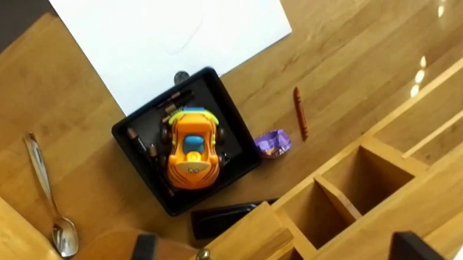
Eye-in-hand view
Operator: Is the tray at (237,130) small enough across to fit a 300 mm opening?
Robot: yes
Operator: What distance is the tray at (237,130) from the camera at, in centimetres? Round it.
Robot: 67
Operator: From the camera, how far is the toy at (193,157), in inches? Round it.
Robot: 25
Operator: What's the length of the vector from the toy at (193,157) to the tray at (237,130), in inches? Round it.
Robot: 4
